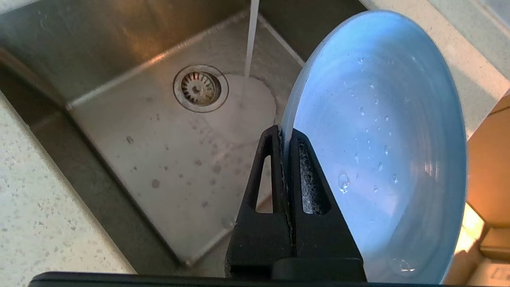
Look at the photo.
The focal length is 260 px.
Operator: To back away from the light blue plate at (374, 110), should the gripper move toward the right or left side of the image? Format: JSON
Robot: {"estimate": "left"}
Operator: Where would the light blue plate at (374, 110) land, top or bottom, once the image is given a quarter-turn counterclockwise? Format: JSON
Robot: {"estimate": "top"}
